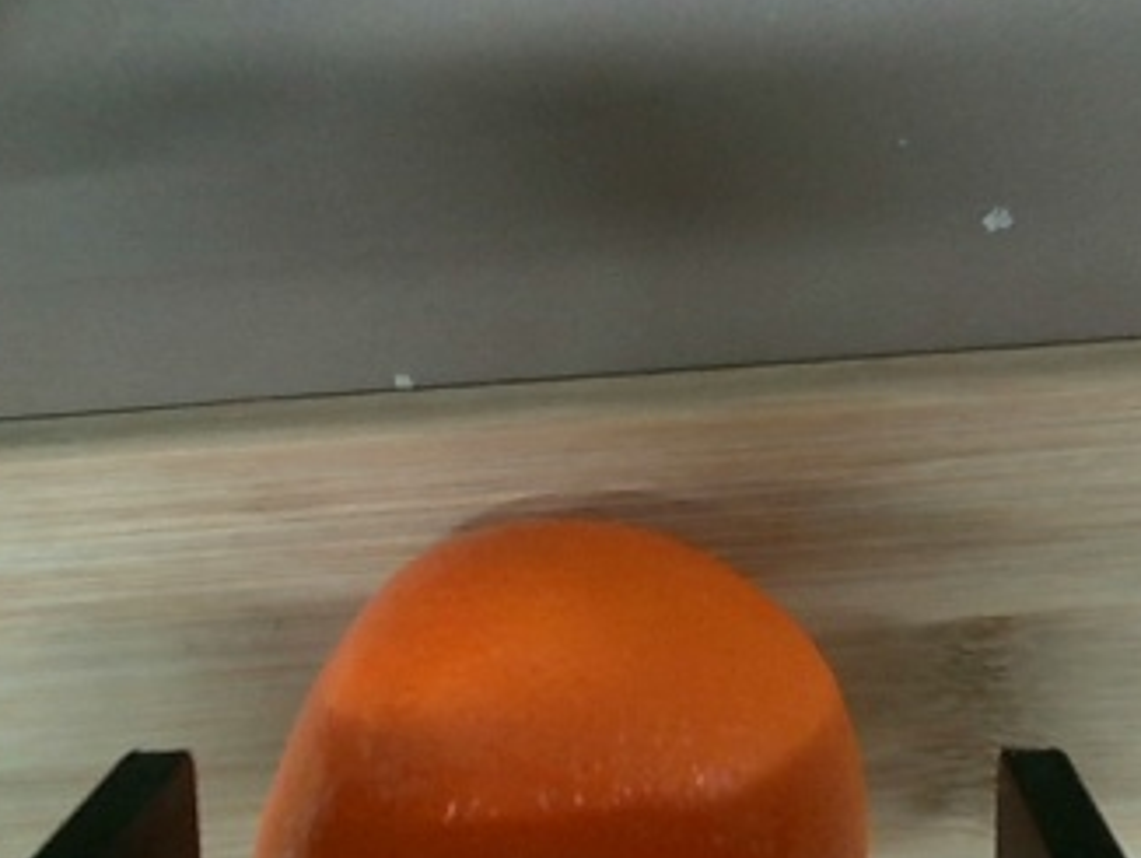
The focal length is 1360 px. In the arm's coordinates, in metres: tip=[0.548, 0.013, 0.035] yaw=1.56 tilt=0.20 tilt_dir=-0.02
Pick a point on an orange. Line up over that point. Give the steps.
Orange: at (561, 849)
Spot straight below the gripper: (602, 780)
Gap right in the image ~ -0.003 m
Gap up in the image ~ 0.008 m, ignoring height (the point only appears below the landing spot because of the viewpoint)
Image right, in the arm's axes = (cos(yaw), sin(yaw)) = (cos(1.56), sin(1.56)) = (0.011, 1.000)
Image up, in the arm's axes = (-sin(yaw), cos(yaw)) = (-1.000, 0.011)
Move = gap right * image right + gap up * image up = -0.003 * (0.011, 1.000) + 0.008 * (-1.000, 0.011) = (-0.008, -0.003) m
Goal = tip + move = (0.548, 0.013) + (-0.008, -0.003) = (0.540, 0.010) m
Distance to move = sqrt((-0.008)**2 + (-0.003)**2) = 0.009 m
Lined up to begin with (within 0.02 m)? 0.009 < 0.02, so yes
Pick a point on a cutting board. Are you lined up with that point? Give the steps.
Cutting board: at (1076, 548)
Spot straight below the gripper: (602, 780)
Gap right in the image ~ 0.065 m
Gap up in the image ~ 0.013 m
Image right, in the arm's axes = (cos(yaw), sin(yaw)) = (cos(1.56), sin(1.56)) = (0.011, 1.000)
Image up, in the arm's axes = (-sin(yaw), cos(yaw)) = (-1.000, 0.011)
Move = gap right * image right + gap up * image up = 0.065 * (0.011, 1.000) + 0.013 * (-1.000, 0.011) = (-0.012, 0.065) m
Goal = tip + move = (0.548, 0.013) + (-0.012, 0.065) = (0.536, 0.078) m
Distance to move = sqrt((-0.012)**2 + 0.065**2) = 0.066 m
Lined up (within 0.02 m)? 0.066 >= 0.02, so no
